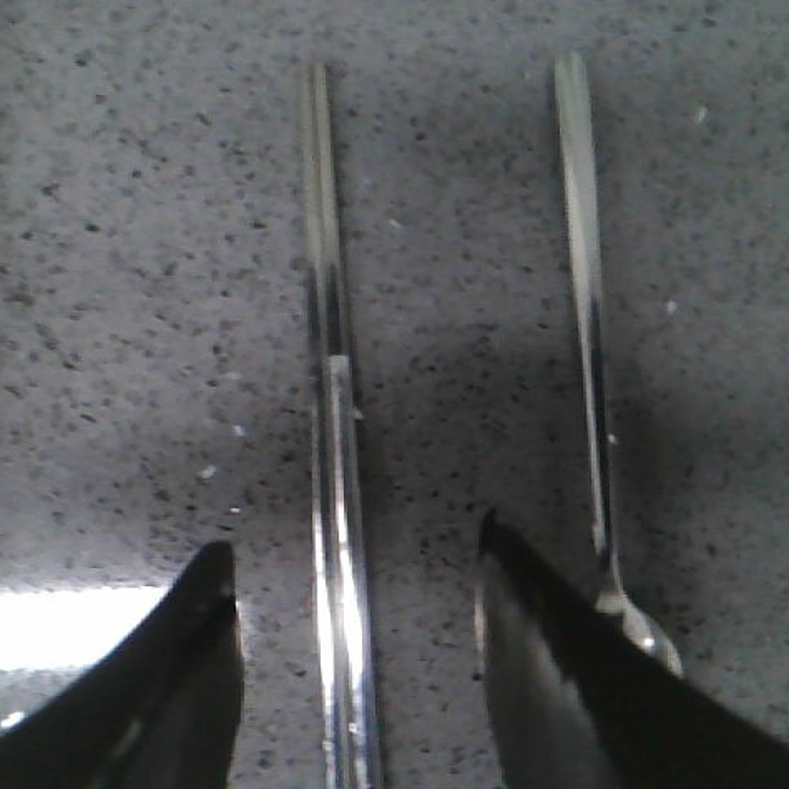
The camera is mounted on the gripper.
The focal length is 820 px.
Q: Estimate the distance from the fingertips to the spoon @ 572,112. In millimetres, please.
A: Something like 147 millimetres.
